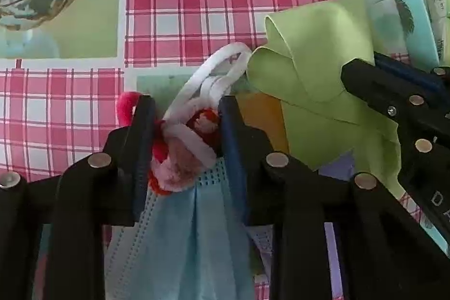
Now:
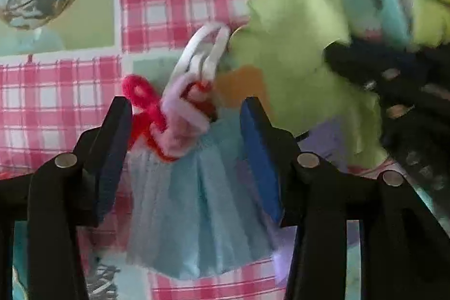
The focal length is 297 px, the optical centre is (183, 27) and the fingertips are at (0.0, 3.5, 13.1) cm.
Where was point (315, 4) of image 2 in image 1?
[341, 22]
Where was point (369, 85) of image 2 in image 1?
[390, 112]
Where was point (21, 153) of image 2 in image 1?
[3, 170]
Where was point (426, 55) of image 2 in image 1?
out of view
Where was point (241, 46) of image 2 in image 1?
[259, 69]
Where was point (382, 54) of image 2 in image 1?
[405, 76]
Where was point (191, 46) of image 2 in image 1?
[206, 68]
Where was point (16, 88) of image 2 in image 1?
[1, 95]
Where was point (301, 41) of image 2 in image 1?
[324, 65]
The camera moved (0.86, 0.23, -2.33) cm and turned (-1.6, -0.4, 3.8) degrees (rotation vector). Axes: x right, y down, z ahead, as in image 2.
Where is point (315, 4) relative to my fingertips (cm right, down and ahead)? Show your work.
In image 1: (341, 22)
Lens distortion: too large to triangulate
Depth by eye ≈ 15.9 cm
Right of the camera ≈ 7.6 cm
Down from the camera ≈ -1.4 cm
Offset = (right, down, depth) - fingertips = (7.6, -1.4, 15.9) - (0.0, 3.5, 13.1) = (7.6, -4.9, 2.8) cm
Between the fingers? no
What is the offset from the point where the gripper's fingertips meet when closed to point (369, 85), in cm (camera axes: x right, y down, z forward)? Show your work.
In image 1: (390, 112)
Lens distortion: too large to triangulate
Depth by eye ≈ 12.4 cm
Right of the camera ≈ 9.2 cm
Down from the camera ≈ 2.9 cm
Offset = (right, down, depth) - fingertips = (9.2, 2.9, 12.4) - (0.0, 3.5, 13.1) = (9.2, -0.6, -0.7) cm
Between the fingers? no
